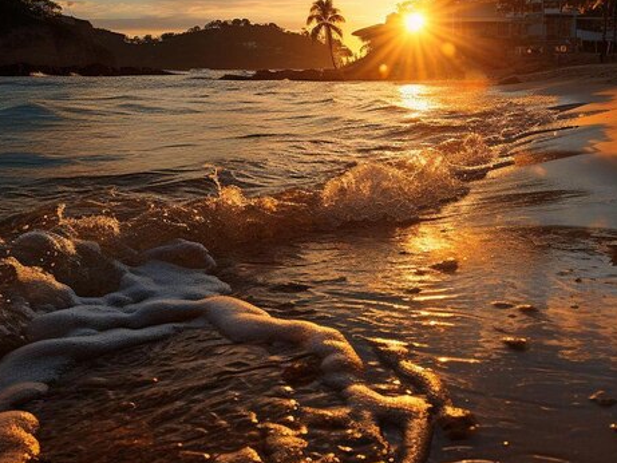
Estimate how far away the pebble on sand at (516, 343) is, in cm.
253.1
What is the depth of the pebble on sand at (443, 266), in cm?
376.9
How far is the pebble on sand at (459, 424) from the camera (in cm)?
196.5
